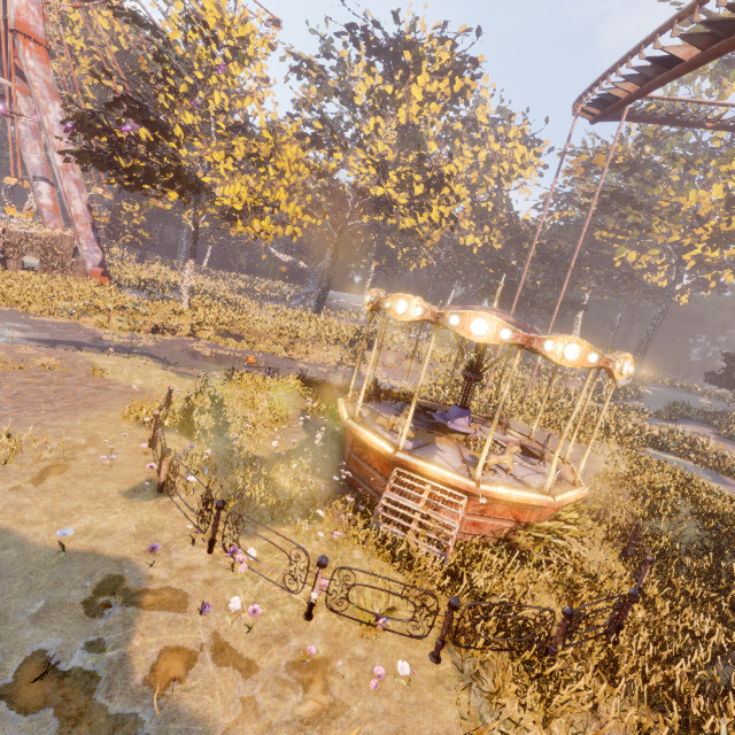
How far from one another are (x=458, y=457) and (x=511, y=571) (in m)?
2.97

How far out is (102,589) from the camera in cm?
516

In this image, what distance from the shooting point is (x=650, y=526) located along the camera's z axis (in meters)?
11.5

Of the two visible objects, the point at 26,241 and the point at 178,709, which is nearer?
the point at 178,709

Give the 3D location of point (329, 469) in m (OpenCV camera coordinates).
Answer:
(-1.17, 3.08, 11.15)

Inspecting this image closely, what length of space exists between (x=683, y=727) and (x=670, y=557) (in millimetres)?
6258

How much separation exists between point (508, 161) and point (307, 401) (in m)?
54.2

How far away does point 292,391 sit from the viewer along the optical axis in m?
14.7

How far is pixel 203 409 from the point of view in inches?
456

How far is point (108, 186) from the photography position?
65.7m

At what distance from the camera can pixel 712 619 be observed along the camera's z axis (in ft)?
27.8

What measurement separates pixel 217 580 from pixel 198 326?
22776 mm

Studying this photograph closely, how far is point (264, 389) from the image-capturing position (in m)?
14.2

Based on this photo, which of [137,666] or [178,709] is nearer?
[178,709]

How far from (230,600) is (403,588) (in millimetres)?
3003

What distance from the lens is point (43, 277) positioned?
87.0 feet

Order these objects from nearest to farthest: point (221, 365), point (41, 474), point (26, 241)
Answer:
1. point (41, 474)
2. point (221, 365)
3. point (26, 241)

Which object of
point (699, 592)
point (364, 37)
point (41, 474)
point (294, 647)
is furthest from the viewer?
point (364, 37)

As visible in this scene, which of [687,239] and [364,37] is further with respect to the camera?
[687,239]

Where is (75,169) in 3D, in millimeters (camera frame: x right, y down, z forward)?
(-21299, -14437, 26781)

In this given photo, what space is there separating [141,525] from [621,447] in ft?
64.6

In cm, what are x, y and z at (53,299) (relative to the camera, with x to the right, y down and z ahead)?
(-1826, -397, 2136)

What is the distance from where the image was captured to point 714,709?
18.7 ft
